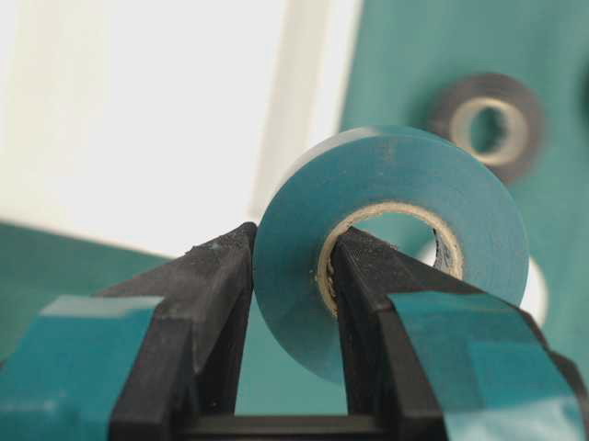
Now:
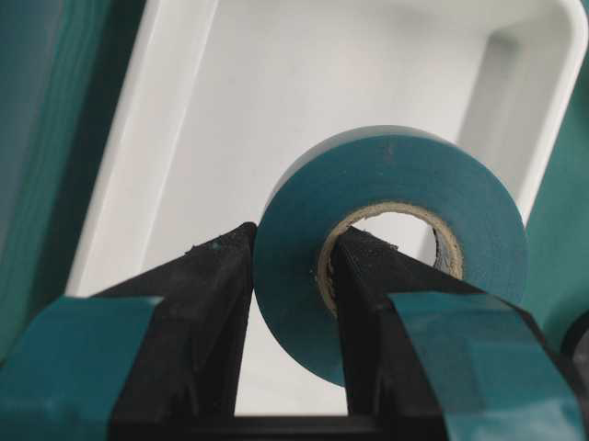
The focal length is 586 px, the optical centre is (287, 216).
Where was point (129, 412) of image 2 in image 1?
on the gripper
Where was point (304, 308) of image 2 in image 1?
moved
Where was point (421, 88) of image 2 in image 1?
out of view
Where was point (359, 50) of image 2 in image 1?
out of view
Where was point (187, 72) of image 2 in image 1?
out of view
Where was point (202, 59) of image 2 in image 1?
out of view
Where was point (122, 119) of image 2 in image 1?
out of view
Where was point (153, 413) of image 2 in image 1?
on the gripper
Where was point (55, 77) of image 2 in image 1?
out of view
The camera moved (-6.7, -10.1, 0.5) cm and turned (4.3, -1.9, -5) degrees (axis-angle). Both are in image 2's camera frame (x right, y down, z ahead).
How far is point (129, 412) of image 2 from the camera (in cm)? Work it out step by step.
Same point in image 1: it moves with the camera, so can't triangulate
Depth ≈ 7.2 cm
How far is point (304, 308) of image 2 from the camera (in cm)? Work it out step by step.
Same point in image 1: it moved, so can't triangulate
Depth ≈ 14.8 cm
